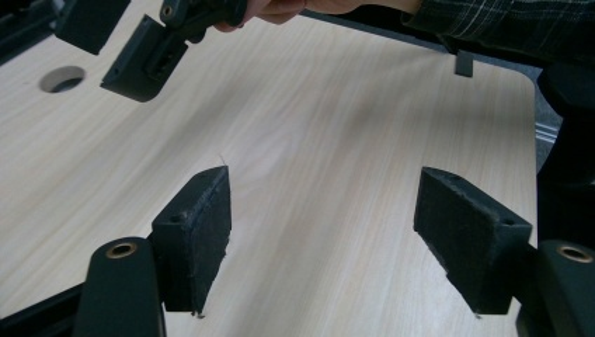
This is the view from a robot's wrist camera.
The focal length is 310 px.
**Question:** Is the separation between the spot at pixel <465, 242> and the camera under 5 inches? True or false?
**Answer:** True

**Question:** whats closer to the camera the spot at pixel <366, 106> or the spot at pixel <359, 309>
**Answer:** spot at pixel <359, 309>

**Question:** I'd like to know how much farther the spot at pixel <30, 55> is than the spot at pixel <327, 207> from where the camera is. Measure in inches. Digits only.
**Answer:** 4.4

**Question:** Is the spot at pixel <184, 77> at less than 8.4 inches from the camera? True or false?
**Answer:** False

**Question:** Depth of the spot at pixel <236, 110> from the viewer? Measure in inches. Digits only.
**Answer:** 13.1

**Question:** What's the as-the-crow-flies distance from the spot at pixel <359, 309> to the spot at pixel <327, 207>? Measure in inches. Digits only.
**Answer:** 3.4

